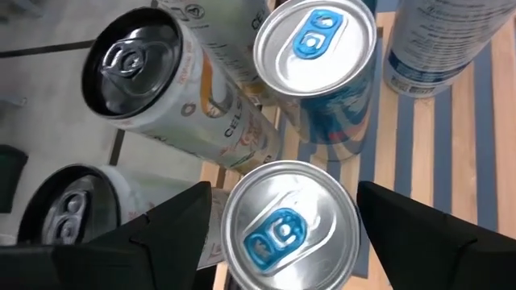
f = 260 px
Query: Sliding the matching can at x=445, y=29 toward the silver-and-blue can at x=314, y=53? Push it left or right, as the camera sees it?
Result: left
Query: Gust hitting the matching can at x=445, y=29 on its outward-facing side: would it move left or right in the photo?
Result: left
